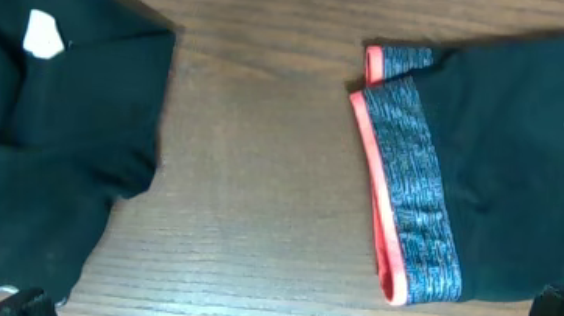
Prompt: Which direction, right or left, takes the gripper farther from the white tag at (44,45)?
Response: right

Prompt: Would the gripper's fingertips pass the white tag on a forward move of 4.8 in?
Response: no

